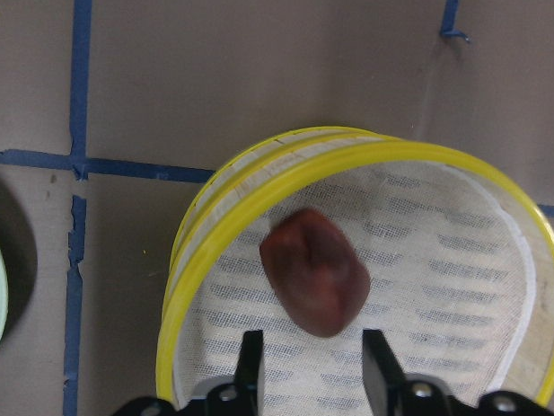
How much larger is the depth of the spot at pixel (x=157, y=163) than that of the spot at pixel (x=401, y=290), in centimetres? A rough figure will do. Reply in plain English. How much farther the spot at pixel (x=157, y=163) is than the spot at pixel (x=401, y=290) from the camera: 4 cm.
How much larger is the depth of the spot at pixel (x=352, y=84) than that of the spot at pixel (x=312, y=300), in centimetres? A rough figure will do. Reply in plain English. How much farther the spot at pixel (x=352, y=84) is than the spot at pixel (x=312, y=300) from the camera: 8 cm.
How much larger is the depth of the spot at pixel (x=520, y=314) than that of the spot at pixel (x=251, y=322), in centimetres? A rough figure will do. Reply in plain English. How much farther the spot at pixel (x=520, y=314) is than the spot at pixel (x=251, y=322) from the camera: 4 cm.
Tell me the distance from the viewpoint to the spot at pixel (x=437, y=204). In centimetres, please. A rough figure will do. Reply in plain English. The spot at pixel (x=437, y=204) appears at a camera distance of 23 cm.
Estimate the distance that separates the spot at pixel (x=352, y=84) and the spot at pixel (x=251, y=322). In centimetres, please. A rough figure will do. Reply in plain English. The actual distance between the spot at pixel (x=352, y=84) and the spot at pixel (x=251, y=322) is close to 18 cm.
